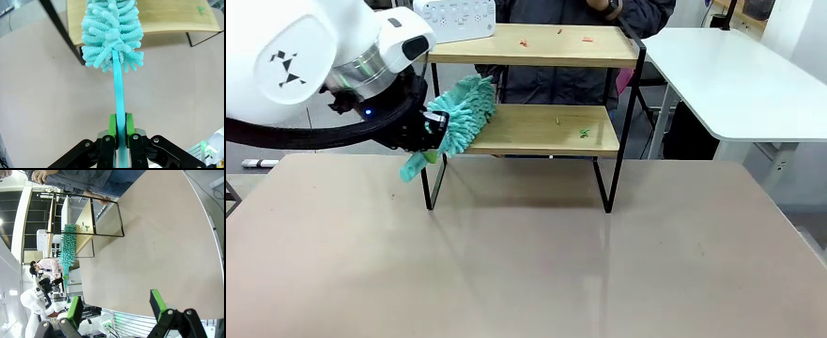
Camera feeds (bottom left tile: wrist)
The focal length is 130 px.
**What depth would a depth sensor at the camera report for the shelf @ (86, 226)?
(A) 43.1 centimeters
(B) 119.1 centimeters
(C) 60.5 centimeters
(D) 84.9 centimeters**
C

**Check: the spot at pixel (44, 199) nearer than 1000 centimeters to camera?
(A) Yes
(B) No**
A

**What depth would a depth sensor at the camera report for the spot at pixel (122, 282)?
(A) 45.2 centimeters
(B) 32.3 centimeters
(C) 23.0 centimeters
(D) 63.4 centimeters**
D

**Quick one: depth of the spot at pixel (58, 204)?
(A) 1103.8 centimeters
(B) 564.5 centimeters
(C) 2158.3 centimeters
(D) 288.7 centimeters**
B

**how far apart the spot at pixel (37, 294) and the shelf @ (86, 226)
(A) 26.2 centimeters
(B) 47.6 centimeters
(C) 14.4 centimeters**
B

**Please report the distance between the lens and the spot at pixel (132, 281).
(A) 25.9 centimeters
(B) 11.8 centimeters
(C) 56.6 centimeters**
C

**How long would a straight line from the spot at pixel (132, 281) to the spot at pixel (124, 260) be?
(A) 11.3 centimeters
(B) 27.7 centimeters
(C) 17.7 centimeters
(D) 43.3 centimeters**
A

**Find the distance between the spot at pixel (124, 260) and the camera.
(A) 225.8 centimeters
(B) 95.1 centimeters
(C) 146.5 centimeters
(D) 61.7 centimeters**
D

